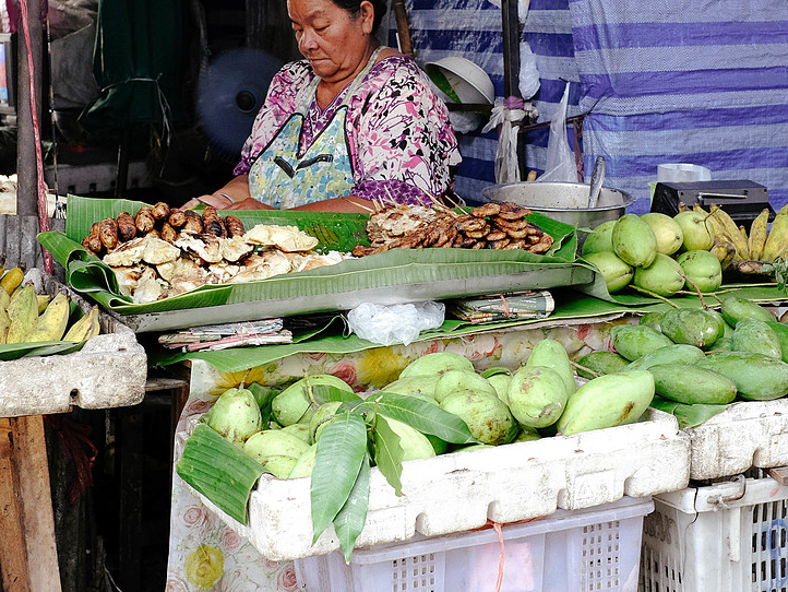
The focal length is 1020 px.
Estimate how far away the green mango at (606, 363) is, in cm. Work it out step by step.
Opposite edges: (579, 364), (624, 358)
Physical span ~ 10.2 cm
Span in the image = sqrt((624 - 579)**2 + (364 - 358)**2) = 45 px
Depth = focal length * physical span / span in the image = 1020 * 10.2 / 45 = 231.2 cm
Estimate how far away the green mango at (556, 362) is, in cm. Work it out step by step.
Opposite edges: (529, 354), (576, 388)
Physical span ~ 11.9 cm
Span in the image = sqrt((576 - 529)**2 + (388 - 354)**2) = 58 px
Depth = focal length * physical span / span in the image = 1020 * 11.9 / 58 = 209.3 cm
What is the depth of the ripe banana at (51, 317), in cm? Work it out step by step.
Opposite edges: (62, 292), (33, 341)
Physical span ~ 12.2 cm
Span in the image = sqrt((62 - 33)**2 + (341 - 292)**2) = 57 px
Depth = focal length * physical span / span in the image = 1020 * 12.2 / 57 = 218.3 cm
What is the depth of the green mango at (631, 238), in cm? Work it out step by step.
Opposite edges: (634, 214), (634, 267)
Physical span ~ 14.0 cm
Span in the image = 267 - 214 = 53 px
Depth = focal length * physical span / span in the image = 1020 * 14.0 / 53 = 269.4 cm
